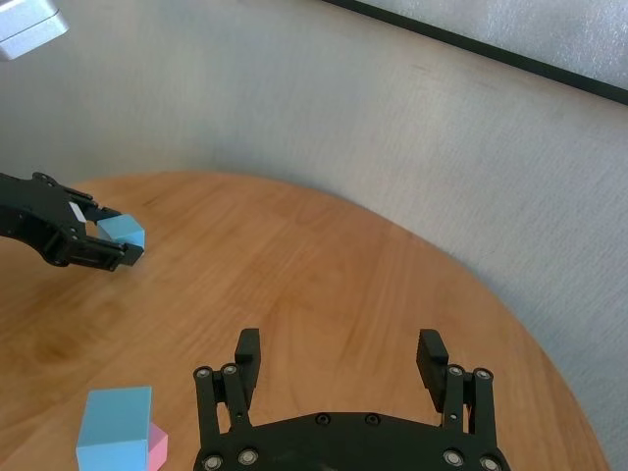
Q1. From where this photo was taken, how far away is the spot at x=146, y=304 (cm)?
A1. 32.6 cm

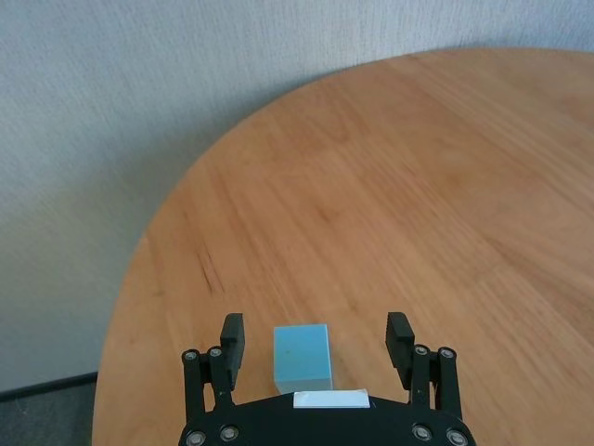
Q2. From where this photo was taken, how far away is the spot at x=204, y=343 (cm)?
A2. 23.9 cm

